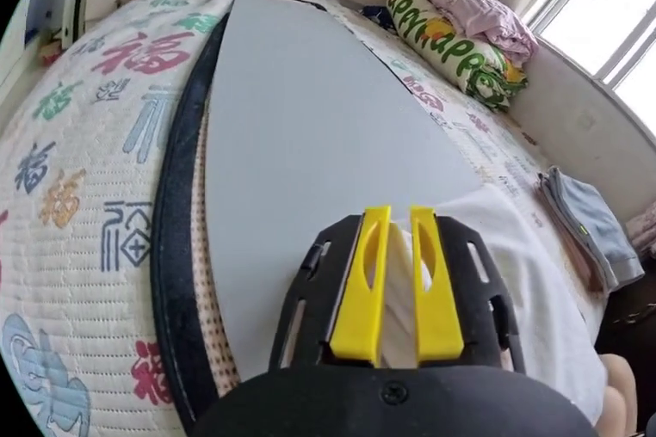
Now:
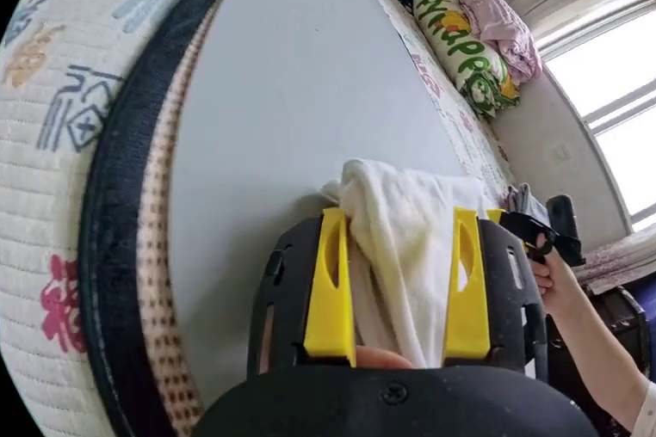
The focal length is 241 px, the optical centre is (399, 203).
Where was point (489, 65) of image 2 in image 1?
[484, 59]
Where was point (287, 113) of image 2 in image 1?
[289, 188]
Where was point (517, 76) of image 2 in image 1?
[517, 59]
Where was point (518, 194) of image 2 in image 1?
[550, 179]
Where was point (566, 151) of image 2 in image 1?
[589, 116]
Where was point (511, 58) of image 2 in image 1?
[503, 43]
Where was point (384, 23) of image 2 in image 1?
[368, 59]
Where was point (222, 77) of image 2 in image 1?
[229, 176]
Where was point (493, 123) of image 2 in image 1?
[510, 112]
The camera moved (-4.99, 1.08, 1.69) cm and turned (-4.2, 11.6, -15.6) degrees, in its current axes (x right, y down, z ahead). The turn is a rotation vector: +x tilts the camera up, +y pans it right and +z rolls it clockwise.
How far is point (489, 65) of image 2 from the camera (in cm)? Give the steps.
Same point in image 1: (484, 59)
Lens distortion: too large to triangulate
Depth by eye ~ 108.4 cm
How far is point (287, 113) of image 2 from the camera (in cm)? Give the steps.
Same point in image 1: (289, 188)
Lens distortion: too large to triangulate
Depth by eye ~ 18.9 cm
